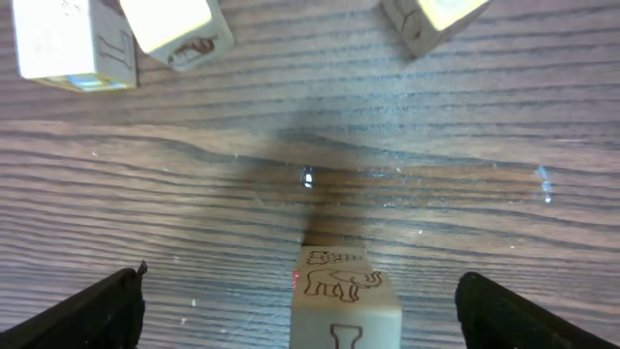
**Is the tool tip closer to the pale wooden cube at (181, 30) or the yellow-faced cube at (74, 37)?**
pale wooden cube

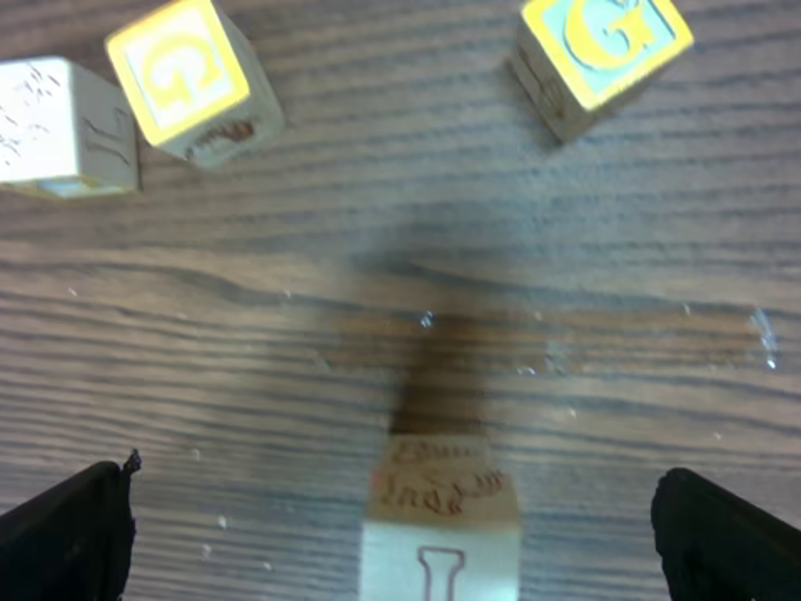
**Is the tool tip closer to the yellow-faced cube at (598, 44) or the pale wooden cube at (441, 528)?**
pale wooden cube

